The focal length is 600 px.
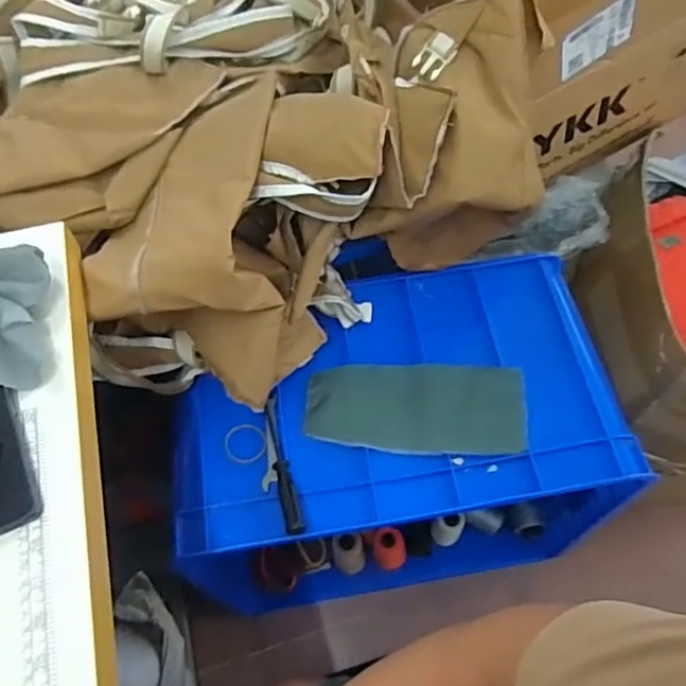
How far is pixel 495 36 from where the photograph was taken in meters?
0.631

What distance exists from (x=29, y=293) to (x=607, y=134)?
0.837 metres

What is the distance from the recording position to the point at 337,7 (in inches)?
31.75

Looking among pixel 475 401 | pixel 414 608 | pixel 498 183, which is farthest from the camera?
pixel 414 608

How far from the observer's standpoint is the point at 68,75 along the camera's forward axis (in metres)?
0.716

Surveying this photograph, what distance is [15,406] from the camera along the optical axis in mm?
476

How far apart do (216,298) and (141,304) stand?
0.069m

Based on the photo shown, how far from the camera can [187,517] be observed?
69.7 centimetres

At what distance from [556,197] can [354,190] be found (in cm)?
46.4

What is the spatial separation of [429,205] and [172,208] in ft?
0.891

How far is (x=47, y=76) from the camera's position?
715 millimetres

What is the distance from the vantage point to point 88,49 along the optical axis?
0.724m

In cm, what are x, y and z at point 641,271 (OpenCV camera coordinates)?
(42.9, -10.1, 85.0)

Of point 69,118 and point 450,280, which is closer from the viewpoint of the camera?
point 69,118

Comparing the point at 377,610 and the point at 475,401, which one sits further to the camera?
the point at 377,610

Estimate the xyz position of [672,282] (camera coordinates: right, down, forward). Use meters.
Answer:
(0.521, -0.095, 0.933)

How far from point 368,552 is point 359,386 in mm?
441

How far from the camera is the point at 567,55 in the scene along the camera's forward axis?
763mm

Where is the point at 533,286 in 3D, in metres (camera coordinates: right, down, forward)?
(0.274, -0.080, 0.854)

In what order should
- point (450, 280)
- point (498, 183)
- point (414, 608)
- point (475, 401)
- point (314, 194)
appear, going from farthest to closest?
point (414, 608), point (450, 280), point (475, 401), point (498, 183), point (314, 194)

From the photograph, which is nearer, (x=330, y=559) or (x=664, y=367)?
(x=664, y=367)

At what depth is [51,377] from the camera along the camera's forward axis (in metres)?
0.493

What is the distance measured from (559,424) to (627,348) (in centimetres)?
20.9
